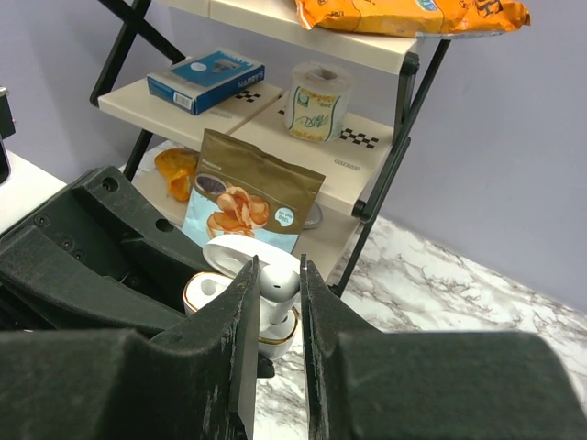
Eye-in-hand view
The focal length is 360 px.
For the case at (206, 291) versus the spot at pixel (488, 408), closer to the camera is the spot at pixel (488, 408).
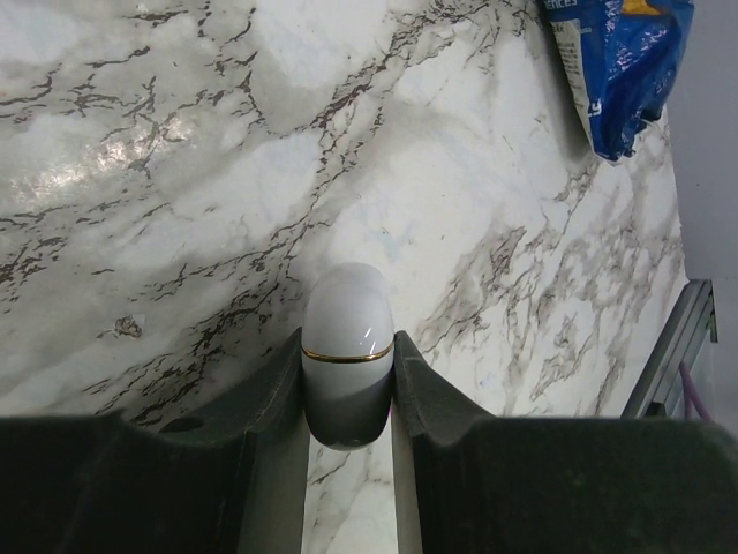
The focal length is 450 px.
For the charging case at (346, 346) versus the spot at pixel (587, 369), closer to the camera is the charging case at (346, 346).
